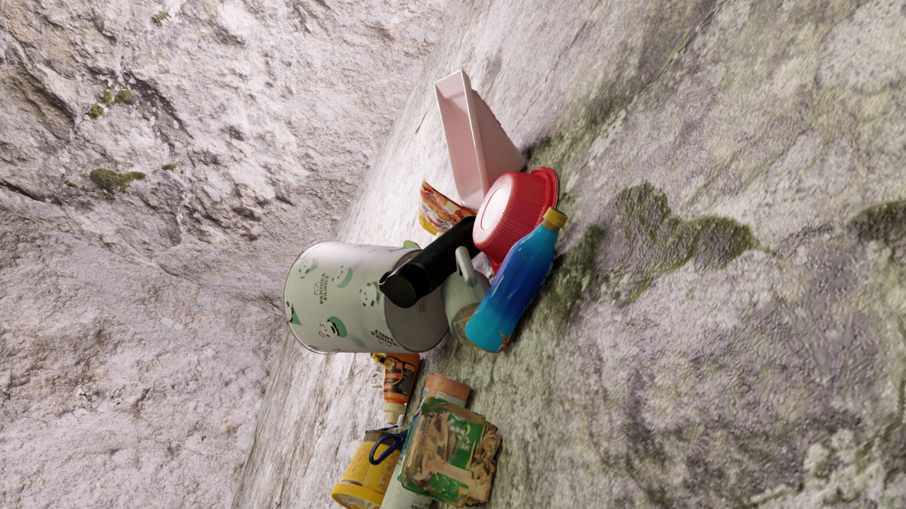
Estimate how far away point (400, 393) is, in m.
1.20
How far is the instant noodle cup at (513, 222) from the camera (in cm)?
104.6
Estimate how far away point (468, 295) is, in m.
0.96
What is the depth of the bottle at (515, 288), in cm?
90.4
